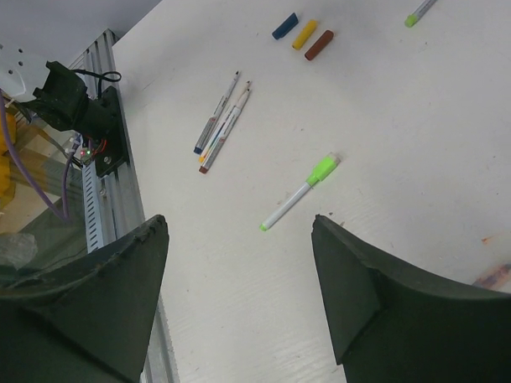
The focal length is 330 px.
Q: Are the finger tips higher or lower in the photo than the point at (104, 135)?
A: lower
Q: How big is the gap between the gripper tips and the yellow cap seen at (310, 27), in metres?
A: 0.366
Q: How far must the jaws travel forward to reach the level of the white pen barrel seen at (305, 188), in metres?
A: 0.138
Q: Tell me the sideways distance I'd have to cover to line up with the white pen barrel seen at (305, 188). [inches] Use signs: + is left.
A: -2.6
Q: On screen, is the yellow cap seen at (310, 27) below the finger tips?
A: no
